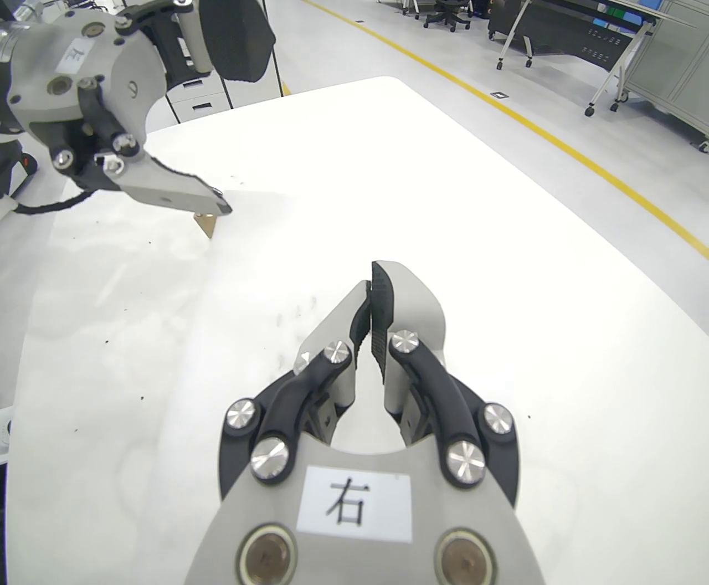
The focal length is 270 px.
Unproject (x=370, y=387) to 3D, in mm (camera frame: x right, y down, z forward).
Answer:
(7, 81, 195)

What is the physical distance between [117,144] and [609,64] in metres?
3.06

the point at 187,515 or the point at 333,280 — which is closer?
the point at 187,515

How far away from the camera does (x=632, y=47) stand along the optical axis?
5.268ft

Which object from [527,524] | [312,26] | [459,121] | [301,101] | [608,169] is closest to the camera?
[527,524]

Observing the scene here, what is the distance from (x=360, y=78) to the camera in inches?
92.54

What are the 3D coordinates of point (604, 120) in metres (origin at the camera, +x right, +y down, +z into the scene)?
(1.864, -1.212, 1.891)

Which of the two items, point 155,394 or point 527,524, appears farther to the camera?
point 155,394

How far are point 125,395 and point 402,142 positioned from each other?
43.8 centimetres

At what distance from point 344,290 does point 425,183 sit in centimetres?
18.5

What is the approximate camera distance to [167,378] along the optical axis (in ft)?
0.69

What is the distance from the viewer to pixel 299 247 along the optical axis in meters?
0.28

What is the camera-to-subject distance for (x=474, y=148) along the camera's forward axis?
1.235 feet

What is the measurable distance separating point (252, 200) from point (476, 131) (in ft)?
6.37

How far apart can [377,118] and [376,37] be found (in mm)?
3788

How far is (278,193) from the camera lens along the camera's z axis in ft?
1.09

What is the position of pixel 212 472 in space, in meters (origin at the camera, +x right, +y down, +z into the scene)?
(-0.102, 0.134, 0.169)

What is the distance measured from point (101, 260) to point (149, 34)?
265 mm

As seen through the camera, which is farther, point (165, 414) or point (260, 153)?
point (260, 153)

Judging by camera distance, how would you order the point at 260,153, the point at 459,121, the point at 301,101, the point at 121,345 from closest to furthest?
the point at 121,345
the point at 260,153
the point at 301,101
the point at 459,121

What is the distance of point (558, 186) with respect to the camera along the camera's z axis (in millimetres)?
1432

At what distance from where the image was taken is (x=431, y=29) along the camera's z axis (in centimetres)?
334.4

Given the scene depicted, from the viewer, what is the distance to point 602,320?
0.725 ft
